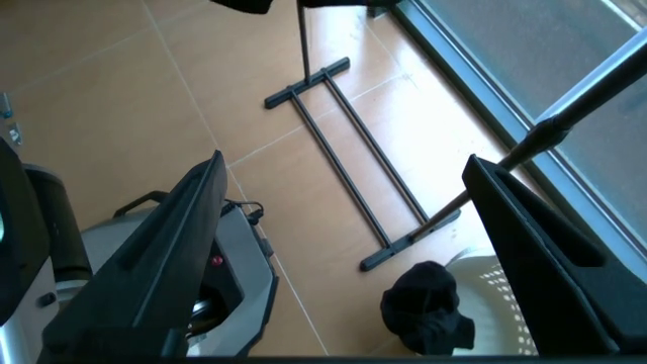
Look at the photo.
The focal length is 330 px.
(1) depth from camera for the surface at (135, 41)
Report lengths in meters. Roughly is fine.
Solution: Around 1.4 m.
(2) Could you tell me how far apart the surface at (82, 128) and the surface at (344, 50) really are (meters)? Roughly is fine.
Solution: Around 1.1 m.
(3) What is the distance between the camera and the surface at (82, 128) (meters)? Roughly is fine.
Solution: Around 1.3 m.
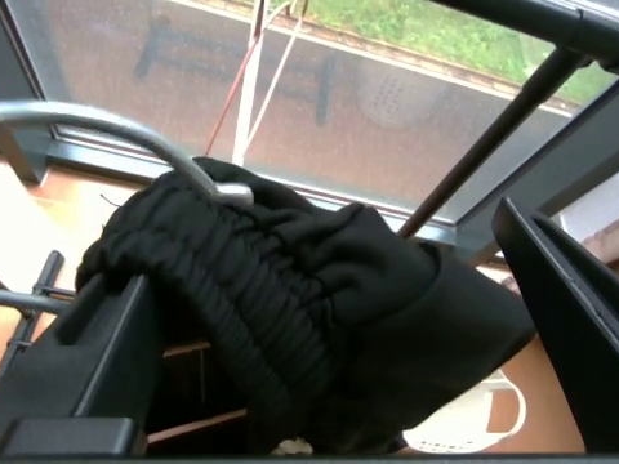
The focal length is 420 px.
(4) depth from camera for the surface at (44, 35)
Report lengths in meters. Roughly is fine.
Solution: Around 1.1 m.
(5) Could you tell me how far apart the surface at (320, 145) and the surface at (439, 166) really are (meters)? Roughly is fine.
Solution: Around 0.4 m.
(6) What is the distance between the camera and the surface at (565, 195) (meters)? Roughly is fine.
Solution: Around 1.2 m.
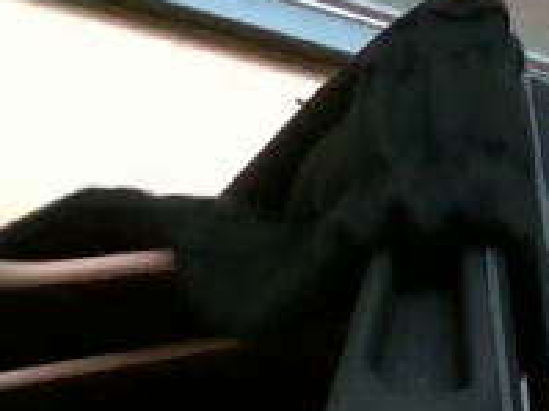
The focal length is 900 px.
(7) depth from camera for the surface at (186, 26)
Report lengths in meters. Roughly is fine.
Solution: Around 1.5 m.
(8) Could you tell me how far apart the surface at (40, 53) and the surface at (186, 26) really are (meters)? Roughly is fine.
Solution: Around 0.2 m.
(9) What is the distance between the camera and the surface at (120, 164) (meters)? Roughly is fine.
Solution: Around 1.4 m.
